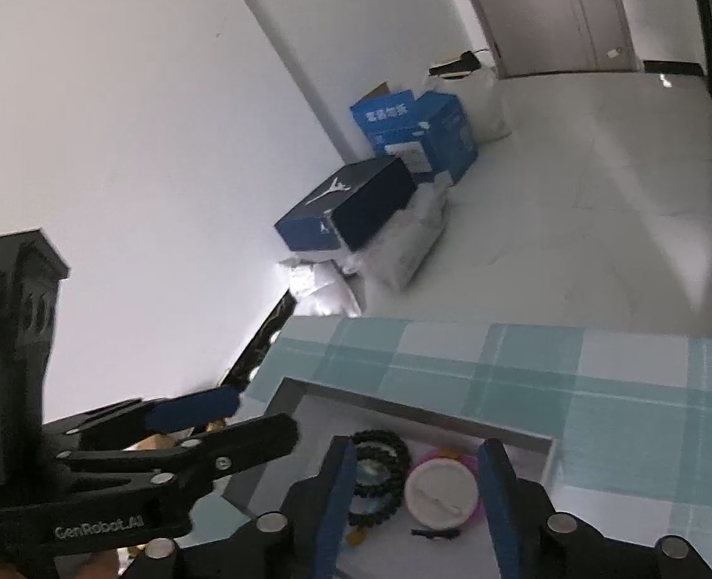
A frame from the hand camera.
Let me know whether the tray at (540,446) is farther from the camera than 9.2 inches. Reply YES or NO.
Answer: NO
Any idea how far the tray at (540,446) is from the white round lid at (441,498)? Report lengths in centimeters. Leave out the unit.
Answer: 6.5
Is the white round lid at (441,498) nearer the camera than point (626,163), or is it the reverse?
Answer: white round lid at (441,498)
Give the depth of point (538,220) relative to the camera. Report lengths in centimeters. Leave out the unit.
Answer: 96.7
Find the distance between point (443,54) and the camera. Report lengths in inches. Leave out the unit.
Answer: 66.4
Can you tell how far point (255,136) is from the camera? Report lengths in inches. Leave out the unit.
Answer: 41.8
